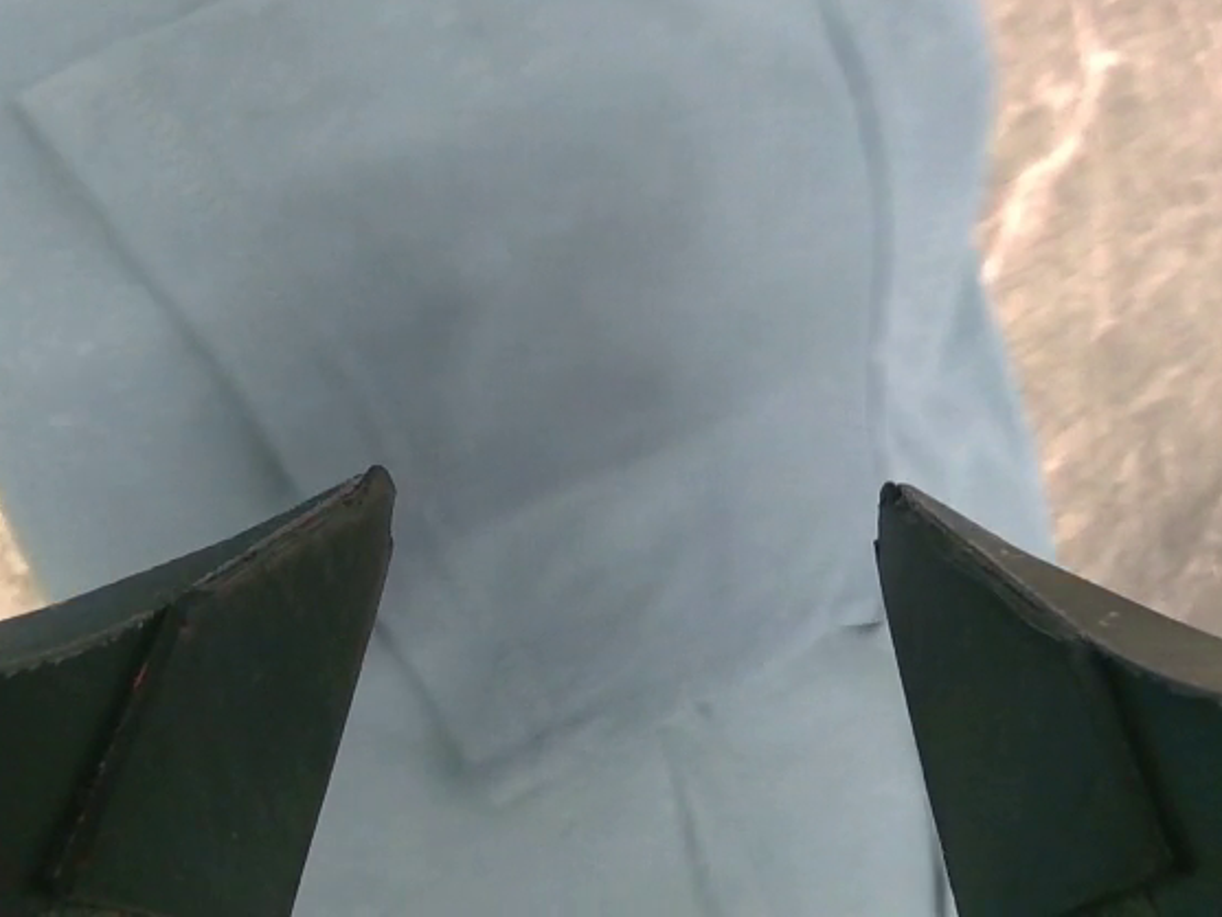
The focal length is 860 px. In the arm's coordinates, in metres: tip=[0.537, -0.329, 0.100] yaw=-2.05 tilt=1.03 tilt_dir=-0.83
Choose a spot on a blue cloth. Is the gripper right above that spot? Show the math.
Blue cloth: pixel (553, 198)
Going straight down, the gripper lands at: (490, 478)
Error right in the picture ≈ 0.014 m
Error up in the picture ≈ 0.073 m
Picture right, in the arm's axes = (cos(yaw), sin(yaw)) = (cos(-2.05), sin(-2.05)) = (-0.461, -0.887)
Picture up, in the arm's axes = (-sin(yaw), cos(yaw)) = (0.887, -0.461)
Move = error right · picture right + error up · picture up = 0.014 · (-0.461, -0.887) + 0.073 · (0.887, -0.461) = (0.058, -0.046) m
Target = tip + move = (0.537, -0.329) + (0.058, -0.046) = (0.595, -0.375) m
Length of the move = √(0.058² + (-0.046)²) = 0.074 m
Lined up (within 0.02 m)? 0.074 ≥ 0.02, so no
